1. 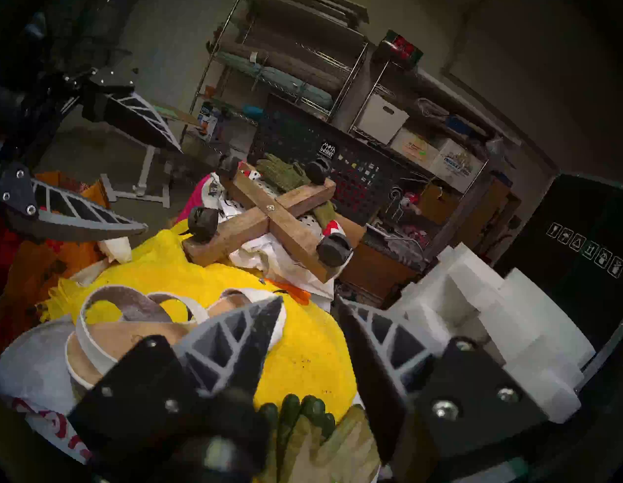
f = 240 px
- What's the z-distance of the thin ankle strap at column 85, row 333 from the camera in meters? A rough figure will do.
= 0.1
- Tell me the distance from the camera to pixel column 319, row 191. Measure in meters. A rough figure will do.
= 0.5
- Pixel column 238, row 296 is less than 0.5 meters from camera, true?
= yep
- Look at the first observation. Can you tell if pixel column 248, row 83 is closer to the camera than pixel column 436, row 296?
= nope
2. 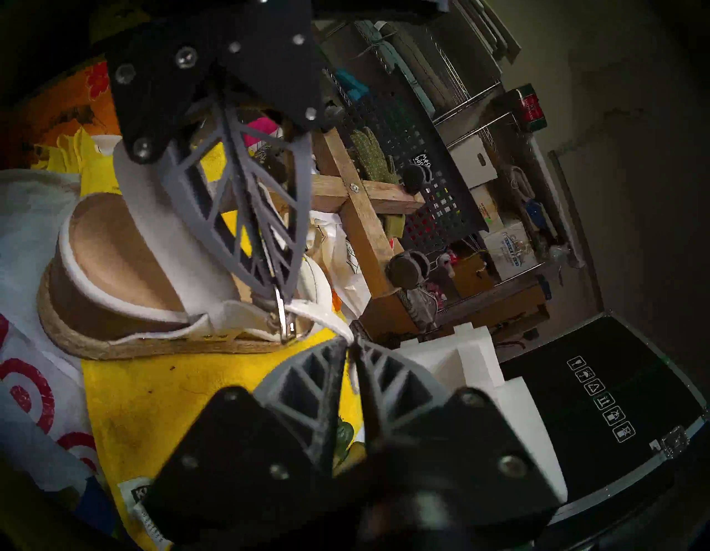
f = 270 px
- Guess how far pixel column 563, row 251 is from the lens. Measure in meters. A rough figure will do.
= 1.9
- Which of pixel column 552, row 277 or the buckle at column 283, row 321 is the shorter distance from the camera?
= buckle at column 283, row 321
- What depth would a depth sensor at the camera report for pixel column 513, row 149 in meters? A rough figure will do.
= 1.9
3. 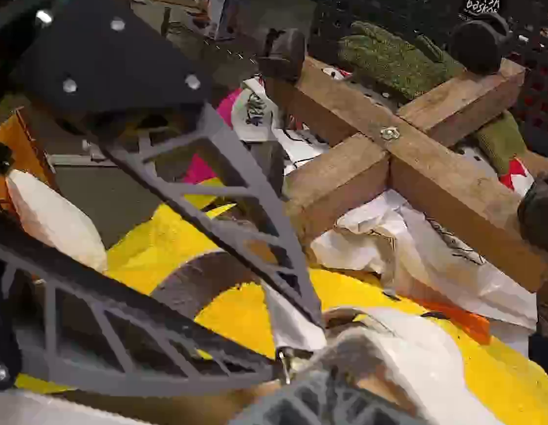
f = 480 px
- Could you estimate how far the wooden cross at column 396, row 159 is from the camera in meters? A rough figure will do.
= 0.4
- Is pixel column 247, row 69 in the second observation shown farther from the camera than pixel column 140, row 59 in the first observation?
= nope
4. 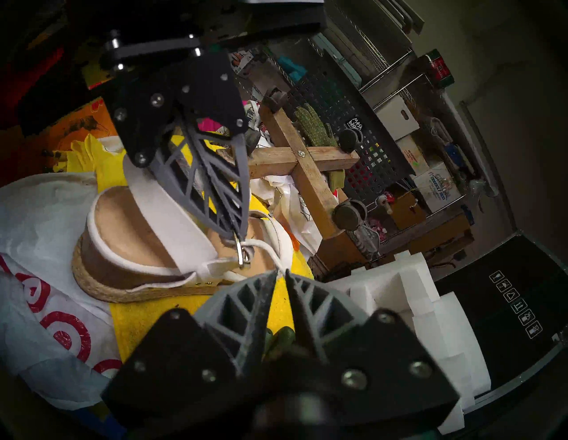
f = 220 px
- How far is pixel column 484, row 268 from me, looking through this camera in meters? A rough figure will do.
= 1.0
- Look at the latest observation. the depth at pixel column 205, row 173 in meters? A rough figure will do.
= 0.1
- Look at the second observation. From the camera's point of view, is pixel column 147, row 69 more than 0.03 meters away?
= yep
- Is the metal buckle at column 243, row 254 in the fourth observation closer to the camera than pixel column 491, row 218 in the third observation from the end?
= yep
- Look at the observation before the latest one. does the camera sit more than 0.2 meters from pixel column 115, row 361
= nope
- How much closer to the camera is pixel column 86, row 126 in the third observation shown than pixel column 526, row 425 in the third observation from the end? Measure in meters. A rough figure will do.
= 0.7
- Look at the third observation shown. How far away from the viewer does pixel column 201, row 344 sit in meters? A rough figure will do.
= 0.1
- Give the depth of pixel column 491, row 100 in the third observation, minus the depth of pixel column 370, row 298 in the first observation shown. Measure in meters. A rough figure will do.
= -1.5
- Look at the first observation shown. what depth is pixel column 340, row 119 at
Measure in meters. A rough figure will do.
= 2.2
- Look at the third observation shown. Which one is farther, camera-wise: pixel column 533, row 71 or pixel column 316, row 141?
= pixel column 533, row 71
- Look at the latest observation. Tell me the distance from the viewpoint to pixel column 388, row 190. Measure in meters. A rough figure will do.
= 2.1
